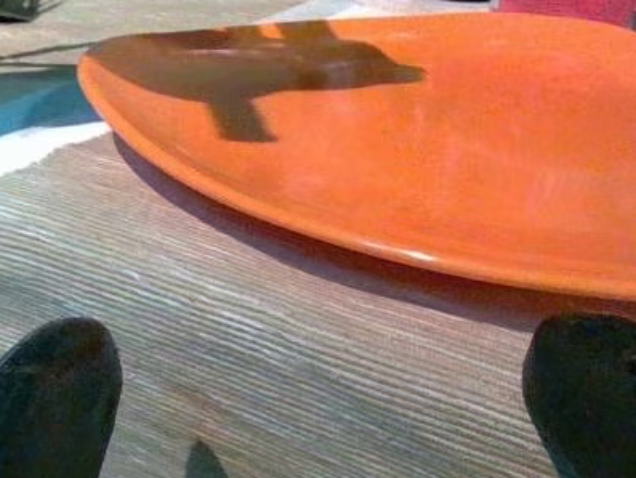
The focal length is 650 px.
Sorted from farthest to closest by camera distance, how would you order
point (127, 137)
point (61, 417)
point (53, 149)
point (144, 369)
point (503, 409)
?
point (53, 149)
point (127, 137)
point (144, 369)
point (503, 409)
point (61, 417)

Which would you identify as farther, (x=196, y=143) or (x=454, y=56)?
(x=454, y=56)

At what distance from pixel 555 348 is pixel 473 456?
21mm

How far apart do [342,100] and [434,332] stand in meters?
0.12

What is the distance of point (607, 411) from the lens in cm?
8.1

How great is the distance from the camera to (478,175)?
0.17 metres

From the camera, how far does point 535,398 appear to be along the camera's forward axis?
0.10 metres

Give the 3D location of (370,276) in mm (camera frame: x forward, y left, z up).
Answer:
(126, -10, -8)

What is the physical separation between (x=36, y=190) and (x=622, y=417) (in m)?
0.14

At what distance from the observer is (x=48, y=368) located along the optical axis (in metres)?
0.08

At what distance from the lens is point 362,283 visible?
0.12 m

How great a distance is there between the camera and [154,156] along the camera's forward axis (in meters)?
0.15

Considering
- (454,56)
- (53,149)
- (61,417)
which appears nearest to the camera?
(61,417)

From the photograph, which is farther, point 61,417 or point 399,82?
point 399,82

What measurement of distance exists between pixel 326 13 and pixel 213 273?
296mm

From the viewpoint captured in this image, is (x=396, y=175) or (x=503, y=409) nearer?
(x=503, y=409)

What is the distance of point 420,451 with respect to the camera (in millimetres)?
102

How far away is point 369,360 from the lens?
0.357ft

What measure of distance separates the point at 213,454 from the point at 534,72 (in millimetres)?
209

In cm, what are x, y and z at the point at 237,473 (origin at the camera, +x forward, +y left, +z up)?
(12.4, 1.6, -4.7)

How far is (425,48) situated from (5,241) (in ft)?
0.66

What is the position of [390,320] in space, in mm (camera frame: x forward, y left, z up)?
(116, -13, -15)

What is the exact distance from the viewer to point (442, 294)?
12.2 cm
